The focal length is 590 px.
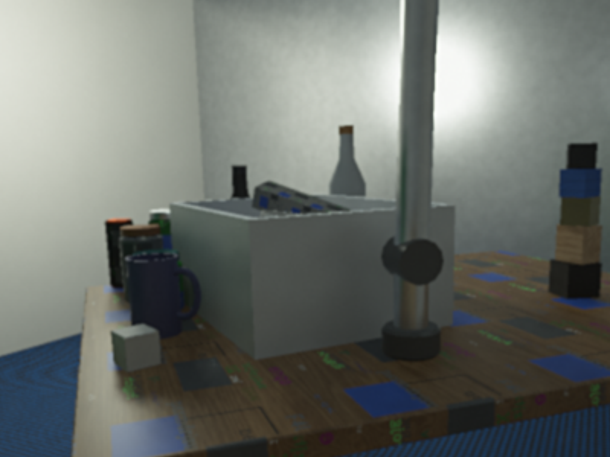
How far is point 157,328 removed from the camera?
0.801 metres

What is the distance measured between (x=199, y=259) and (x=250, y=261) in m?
0.228

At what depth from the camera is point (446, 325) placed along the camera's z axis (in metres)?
0.832

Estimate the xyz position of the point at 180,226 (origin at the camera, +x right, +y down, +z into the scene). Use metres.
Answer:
(-0.207, -0.002, 0.987)

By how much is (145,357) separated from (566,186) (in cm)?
71.0

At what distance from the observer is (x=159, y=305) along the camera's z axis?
2.621ft

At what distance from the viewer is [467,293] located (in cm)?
103.3

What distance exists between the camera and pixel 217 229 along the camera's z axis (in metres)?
0.804

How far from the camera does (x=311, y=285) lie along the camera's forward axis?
73.4cm

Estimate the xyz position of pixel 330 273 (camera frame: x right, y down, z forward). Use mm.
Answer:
(31, 57, 743)

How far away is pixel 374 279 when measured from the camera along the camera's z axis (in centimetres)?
77.3

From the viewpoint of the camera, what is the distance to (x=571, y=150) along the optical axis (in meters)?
0.963

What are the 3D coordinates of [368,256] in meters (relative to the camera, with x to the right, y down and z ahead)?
(0.081, 0.037, 0.766)

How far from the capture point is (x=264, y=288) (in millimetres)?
706

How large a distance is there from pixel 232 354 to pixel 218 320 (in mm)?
109
